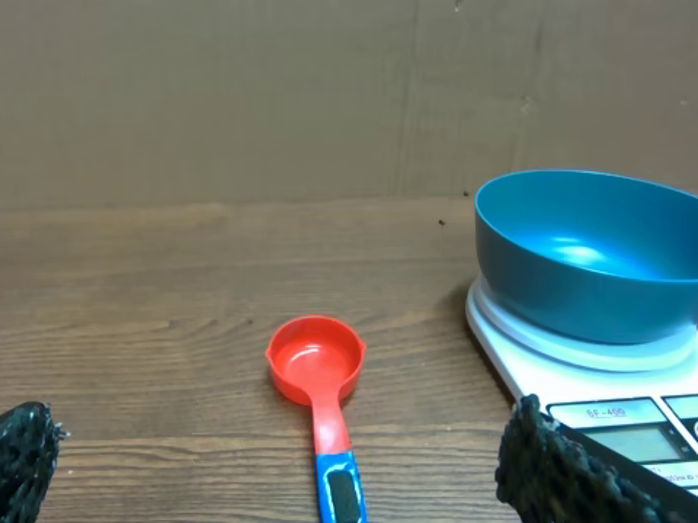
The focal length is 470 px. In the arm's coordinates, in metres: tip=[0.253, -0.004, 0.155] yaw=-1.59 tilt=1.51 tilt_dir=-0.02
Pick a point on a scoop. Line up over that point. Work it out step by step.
Scoop: pixel (316, 353)
Going straight down, the gripper lands: below the picture
Error right in the picture ≈ 0.019 m
Error up in the picture ≈ 0.196 m
Picture right, in the arm's axes = (cos(yaw), sin(yaw)) = (cos(-1.59), sin(-1.59)) = (-0.019, -1.000)
Picture up, in the arm's axes = (-sin(yaw), cos(yaw)) = (1.000, -0.019)
Move = error right * picture right + error up * picture up = 0.019 * (-0.019, -1.000) + 0.196 * (1.000, -0.019) = (0.196, -0.023) m
Target = tip + move = (0.253, -0.004) + (0.196, -0.023) = (0.449, -0.027) m
Length of the move = sqrt(0.196^2 + (-0.023)^2) = 0.197 m
Lined up before moving (within 0.02 m)? 0.197 >= 0.02, so no
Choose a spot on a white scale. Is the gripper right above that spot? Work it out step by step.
White scale: pixel (652, 397)
Going straight down, the gripper lands: below the picture
Error right in the picture ≈ 0.222 m
Error up in the picture ≈ 0.142 m
Picture right, in the arm's axes = (cos(yaw), sin(yaw)) = (cos(-1.59), sin(-1.59)) = (-0.019, -1.000)
Picture up, in the arm's axes = (-sin(yaw), cos(yaw)) = (1.000, -0.019)
Move = error right * picture right + error up * picture up = 0.222 * (-0.019, -1.000) + 0.142 * (1.000, -0.019) = (0.138, -0.225) m
Target = tip + move = (0.253, -0.004) + (0.138, -0.225) = (0.391, -0.229) m
Length of the move = sqrt(0.138^2 + (-0.225)^2) = 0.264 m
Lined up (within 0.02 m)? 0.264 >= 0.02, so no
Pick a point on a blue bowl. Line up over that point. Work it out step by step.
Blue bowl: pixel (615, 254)
Going straight down, the gripper lands: below the picture
Error right in the picture ≈ 0.265 m
Error up in the picture ≈ 0.268 m
Picture right, in the arm's axes = (cos(yaw), sin(yaw)) = (cos(-1.59), sin(-1.59)) = (-0.019, -1.000)
Picture up, in the arm's axes = (-sin(yaw), cos(yaw)) = (1.000, -0.019)
Move = error right * picture right + error up * picture up = 0.265 * (-0.019, -1.000) + 0.268 * (1.000, -0.019) = (0.263, -0.270) m
Target = tip + move = (0.253, -0.004) + (0.263, -0.270) = (0.516, -0.274) m
Length of the move = sqrt(0.263^2 + (-0.270)^2) = 0.377 m
Lined up before moving (within 0.02 m)? 0.377 >= 0.02, so no
